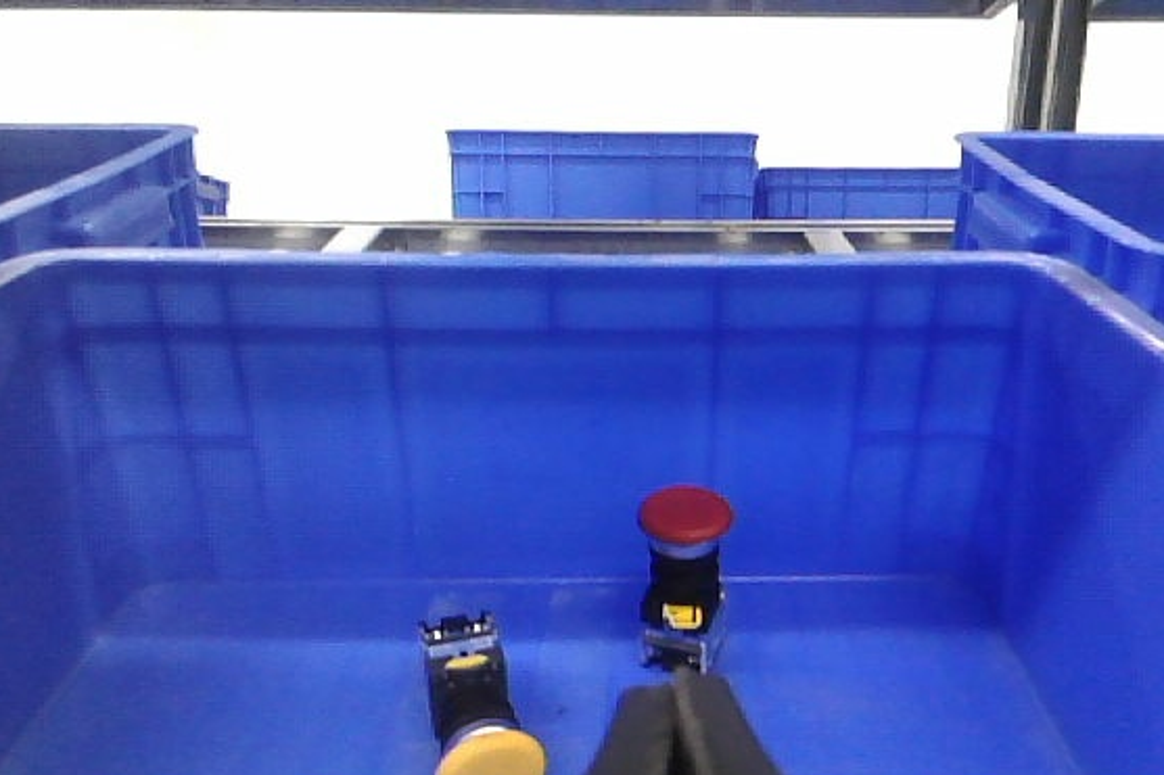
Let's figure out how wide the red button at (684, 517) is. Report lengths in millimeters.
36 millimeters
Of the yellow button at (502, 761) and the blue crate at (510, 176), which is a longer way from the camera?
the blue crate
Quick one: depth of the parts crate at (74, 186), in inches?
20.8 inches
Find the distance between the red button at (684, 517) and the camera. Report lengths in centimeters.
39.9 centimeters
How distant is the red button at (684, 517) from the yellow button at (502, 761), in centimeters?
11.3 centimeters
